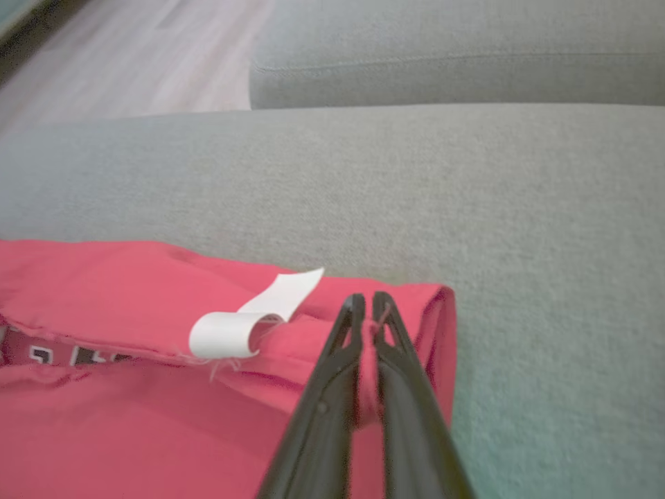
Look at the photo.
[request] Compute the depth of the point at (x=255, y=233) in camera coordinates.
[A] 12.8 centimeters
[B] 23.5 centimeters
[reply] B
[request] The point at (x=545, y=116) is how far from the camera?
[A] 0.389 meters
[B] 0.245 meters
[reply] B
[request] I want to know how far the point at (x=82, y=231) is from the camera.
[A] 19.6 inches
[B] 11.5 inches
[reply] B
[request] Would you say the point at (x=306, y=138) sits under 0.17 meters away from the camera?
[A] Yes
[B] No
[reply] B
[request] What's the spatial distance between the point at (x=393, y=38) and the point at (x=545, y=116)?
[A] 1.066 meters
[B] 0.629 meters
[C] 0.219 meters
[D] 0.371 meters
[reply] C
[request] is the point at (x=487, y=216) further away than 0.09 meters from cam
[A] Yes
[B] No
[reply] A
